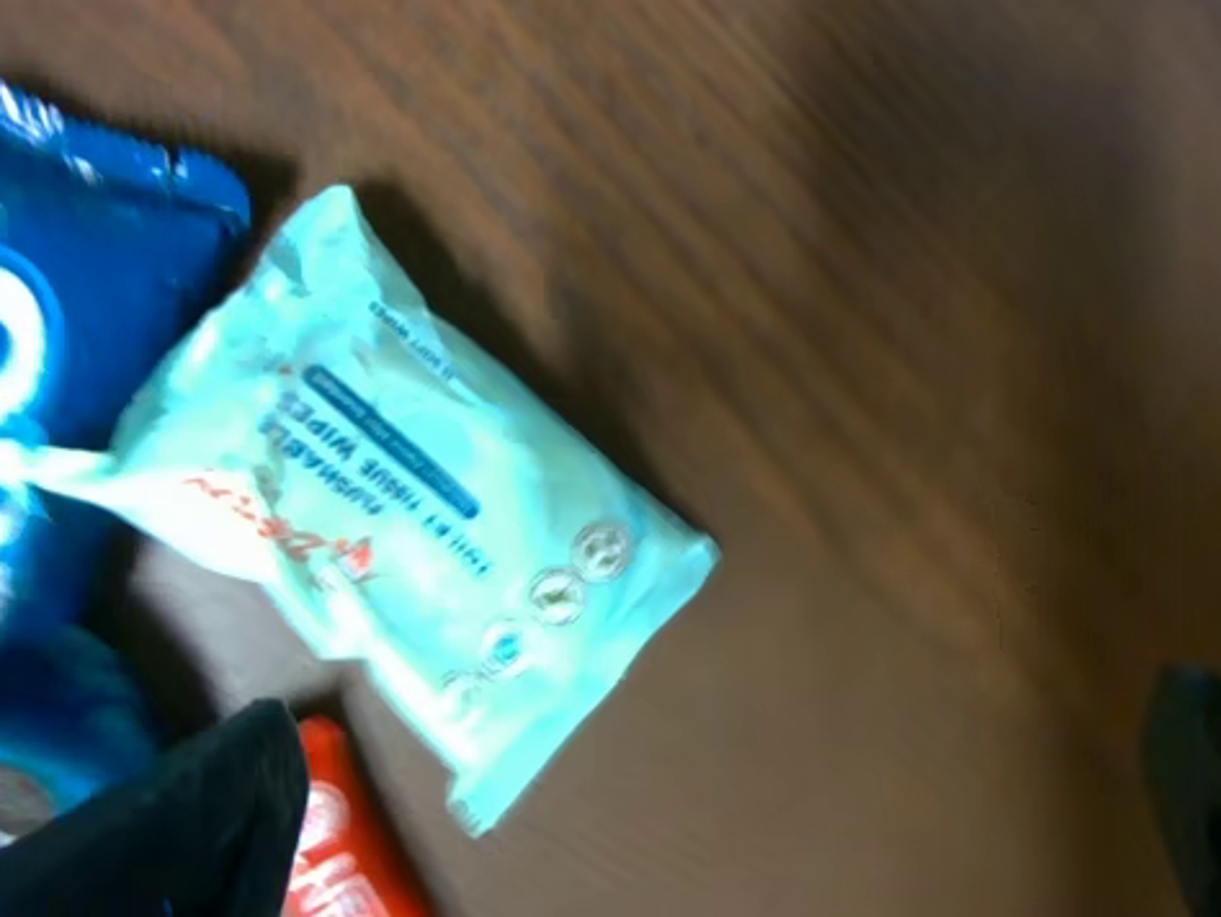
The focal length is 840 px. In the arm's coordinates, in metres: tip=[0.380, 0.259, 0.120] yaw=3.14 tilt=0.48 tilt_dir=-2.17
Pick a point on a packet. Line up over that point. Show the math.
Packet: pixel (343, 462)
Where the gripper would land: (577, 583)
Error right in the picture: about -0.049 m
Error up in the picture: about 0.030 m
Picture right, in the arm's axes = (cos(yaw), sin(yaw)) = (cos(3.14), sin(3.14)) = (-1.000, 0.002)
Picture up, in the arm's axes = (-sin(yaw), cos(yaw)) = (-0.002, -1.000)
Move = error right * picture right + error up * picture up = -0.049 * (-1.000, 0.002) + 0.030 * (-0.002, -1.000) = (0.049, -0.030) m
Goal = tip + move = (0.380, 0.259) + (0.049, -0.030) = (0.429, 0.229) m
Length of the move = sqrt(0.049^2 + (-0.030)^2) = 0.057 m
Lined up before moving (within 0.02 m)? 0.057 >= 0.02, so no
